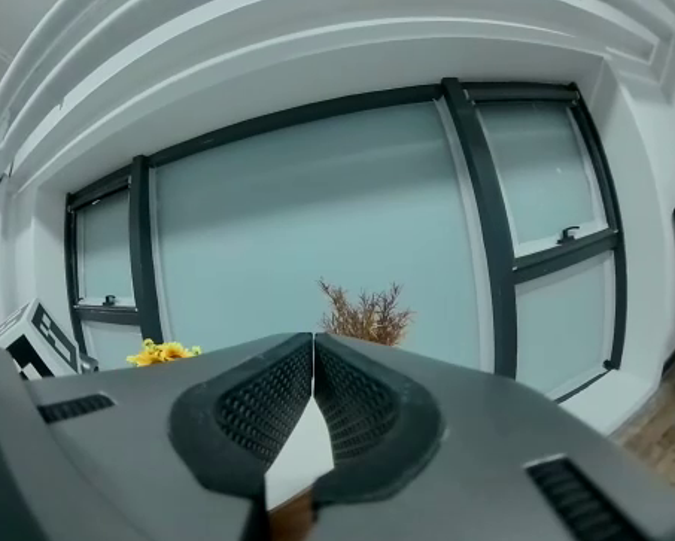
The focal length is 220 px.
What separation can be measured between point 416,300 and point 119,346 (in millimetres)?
1753

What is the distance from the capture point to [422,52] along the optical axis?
0.588 metres

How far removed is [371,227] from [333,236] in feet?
0.548

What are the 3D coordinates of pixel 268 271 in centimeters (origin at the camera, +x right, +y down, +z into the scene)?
(-29.9, 1.2, 96.5)

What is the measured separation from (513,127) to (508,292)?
31.74 inches

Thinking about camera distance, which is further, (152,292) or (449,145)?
(152,292)

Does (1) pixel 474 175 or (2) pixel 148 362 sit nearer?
(2) pixel 148 362

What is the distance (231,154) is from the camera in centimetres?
92.4

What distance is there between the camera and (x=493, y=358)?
92.3cm

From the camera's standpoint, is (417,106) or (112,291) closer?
(417,106)

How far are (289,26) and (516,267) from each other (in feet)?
4.439

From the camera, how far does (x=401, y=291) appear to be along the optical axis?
94.2 centimetres

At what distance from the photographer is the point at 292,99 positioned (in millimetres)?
775

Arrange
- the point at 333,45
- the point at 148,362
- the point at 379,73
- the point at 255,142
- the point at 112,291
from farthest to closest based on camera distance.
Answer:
the point at 112,291 > the point at 255,142 > the point at 379,73 > the point at 333,45 > the point at 148,362

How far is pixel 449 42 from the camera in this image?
1.742 ft

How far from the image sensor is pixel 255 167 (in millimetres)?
925

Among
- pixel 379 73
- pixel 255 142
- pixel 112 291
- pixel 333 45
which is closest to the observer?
pixel 333 45

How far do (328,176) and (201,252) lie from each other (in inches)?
27.90

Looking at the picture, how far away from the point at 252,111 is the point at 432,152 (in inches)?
33.13

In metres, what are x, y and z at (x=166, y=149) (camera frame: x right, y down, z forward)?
(-0.926, -0.616, 0.890)

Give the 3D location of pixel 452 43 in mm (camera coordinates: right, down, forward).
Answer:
(465, -813, 537)

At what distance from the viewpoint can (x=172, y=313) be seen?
1.024 meters

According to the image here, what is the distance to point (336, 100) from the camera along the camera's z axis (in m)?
0.826
